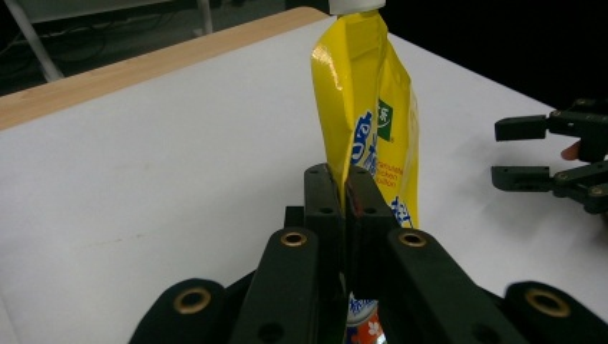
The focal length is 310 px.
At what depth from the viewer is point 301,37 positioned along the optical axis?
0.453 metres

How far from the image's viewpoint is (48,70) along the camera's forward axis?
123.5 cm

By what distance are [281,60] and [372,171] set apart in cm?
31.1

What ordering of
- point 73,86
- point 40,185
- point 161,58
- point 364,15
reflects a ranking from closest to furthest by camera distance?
point 364,15
point 40,185
point 73,86
point 161,58

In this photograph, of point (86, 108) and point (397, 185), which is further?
point (86, 108)

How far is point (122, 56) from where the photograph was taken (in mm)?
1480

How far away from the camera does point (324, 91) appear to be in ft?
0.317

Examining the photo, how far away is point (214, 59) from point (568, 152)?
389mm

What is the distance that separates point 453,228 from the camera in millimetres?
259

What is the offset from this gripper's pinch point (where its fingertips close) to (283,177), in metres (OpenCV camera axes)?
(-0.028, -0.003, 0.165)

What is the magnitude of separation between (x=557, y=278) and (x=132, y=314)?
0.305 m

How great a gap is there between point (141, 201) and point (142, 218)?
1.7cm

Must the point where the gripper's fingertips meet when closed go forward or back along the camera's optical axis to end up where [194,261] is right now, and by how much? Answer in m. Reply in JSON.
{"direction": "forward", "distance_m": 0.107}

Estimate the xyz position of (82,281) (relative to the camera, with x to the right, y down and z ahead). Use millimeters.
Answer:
(-146, 72, 204)

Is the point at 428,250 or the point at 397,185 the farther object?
the point at 397,185

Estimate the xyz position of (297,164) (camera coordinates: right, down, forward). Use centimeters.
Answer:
(-0.6, -0.8, 29.0)

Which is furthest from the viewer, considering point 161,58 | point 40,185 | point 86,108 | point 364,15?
point 161,58

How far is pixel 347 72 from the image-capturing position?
0.314 feet

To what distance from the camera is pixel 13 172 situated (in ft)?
0.833

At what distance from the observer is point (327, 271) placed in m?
0.081

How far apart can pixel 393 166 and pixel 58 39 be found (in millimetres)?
1949

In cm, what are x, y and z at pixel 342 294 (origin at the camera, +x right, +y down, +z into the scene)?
(1.0, 3.3, 8.4)

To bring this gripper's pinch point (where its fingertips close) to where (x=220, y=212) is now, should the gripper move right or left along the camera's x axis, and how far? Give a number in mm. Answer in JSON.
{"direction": "left", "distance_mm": 77}

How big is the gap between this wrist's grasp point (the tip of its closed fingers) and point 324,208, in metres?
0.031

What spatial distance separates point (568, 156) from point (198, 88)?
0.373m

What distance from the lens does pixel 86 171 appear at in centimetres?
26.2

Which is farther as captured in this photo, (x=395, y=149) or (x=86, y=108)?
(x=86, y=108)
